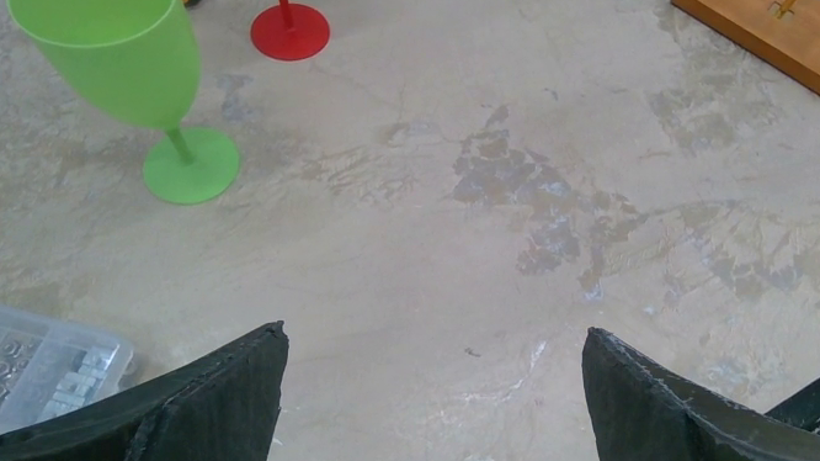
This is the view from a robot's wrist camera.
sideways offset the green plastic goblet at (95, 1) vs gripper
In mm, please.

left 217 millimeters

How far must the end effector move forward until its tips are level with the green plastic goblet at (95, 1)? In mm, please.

247 millimeters

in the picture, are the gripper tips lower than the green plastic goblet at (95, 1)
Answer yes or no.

yes

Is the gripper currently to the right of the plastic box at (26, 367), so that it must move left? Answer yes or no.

yes

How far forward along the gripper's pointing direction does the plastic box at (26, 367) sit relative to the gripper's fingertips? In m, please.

0.080 meters

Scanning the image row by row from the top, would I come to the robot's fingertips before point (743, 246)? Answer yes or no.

no

